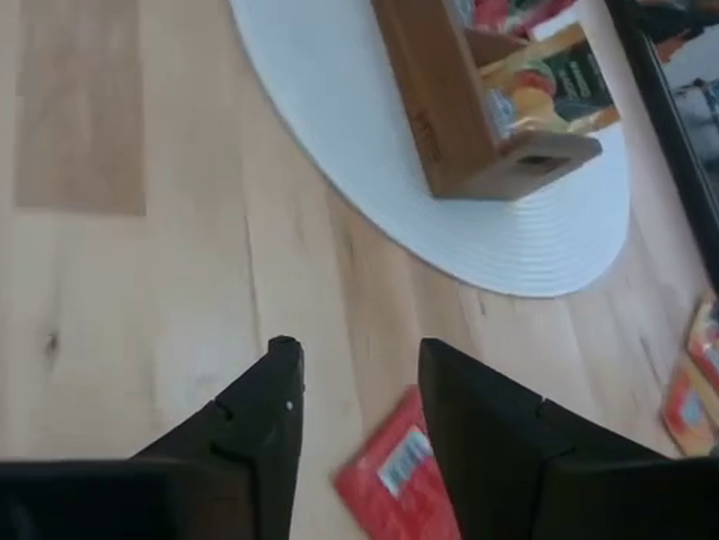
[INFO] the red flat sachet near [402, 468] depth estimate: 21cm.
[INFO] the surface at [492, 183] distance from lens: 28cm.
[INFO] farther object (the surface at [418, 410] | the surface at [635, 437]): The surface at [635, 437].
